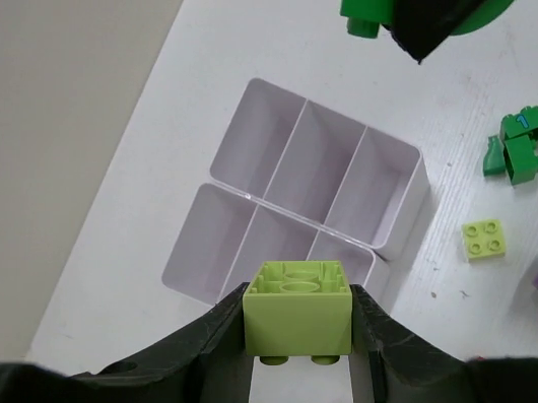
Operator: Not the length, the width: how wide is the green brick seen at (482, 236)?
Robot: 3.3 centimeters
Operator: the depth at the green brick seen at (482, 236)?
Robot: 34.9 centimeters
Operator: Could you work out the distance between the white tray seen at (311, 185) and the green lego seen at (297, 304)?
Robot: 28.3 centimeters
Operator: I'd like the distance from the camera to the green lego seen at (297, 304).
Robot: 11.4 centimeters
